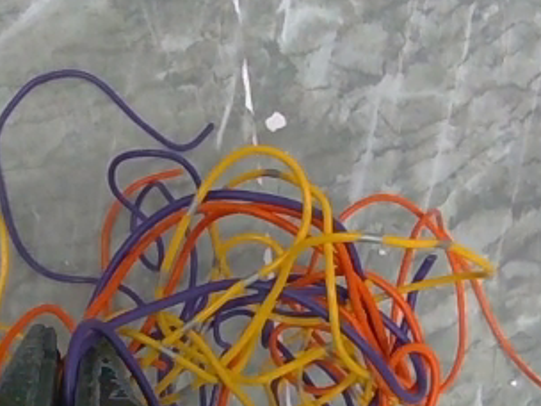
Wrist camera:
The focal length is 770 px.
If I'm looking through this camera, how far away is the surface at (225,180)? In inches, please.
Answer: Around 10.2 inches.
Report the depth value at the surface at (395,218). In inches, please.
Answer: It's about 11.3 inches away.
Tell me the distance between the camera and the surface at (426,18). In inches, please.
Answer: Approximately 11.5 inches.
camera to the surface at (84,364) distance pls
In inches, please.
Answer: Its depth is about 4.6 inches.
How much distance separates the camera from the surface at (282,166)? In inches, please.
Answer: I'd say 10.5 inches.
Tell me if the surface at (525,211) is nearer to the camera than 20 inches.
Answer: Yes.
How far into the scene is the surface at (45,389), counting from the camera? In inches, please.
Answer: The depth is 4.0 inches.
